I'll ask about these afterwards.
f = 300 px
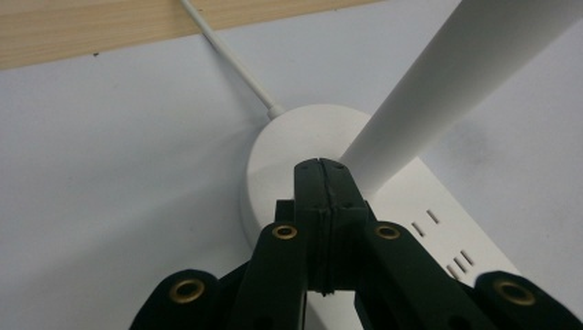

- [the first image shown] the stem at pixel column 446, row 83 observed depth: 3 in.
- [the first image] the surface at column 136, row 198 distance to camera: 6 in.
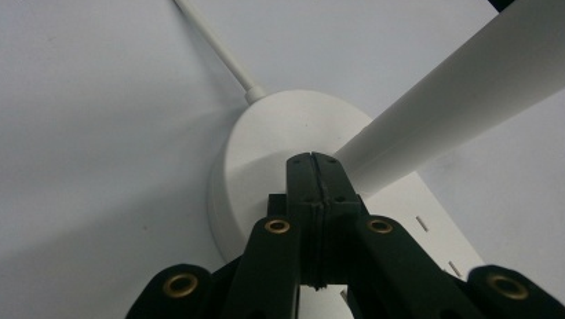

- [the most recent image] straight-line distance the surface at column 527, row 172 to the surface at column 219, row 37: 11 in.
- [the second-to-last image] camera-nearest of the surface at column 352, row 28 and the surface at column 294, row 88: The surface at column 294, row 88.
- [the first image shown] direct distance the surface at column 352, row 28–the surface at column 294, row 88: 4 in.
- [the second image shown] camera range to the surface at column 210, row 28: 7 in.
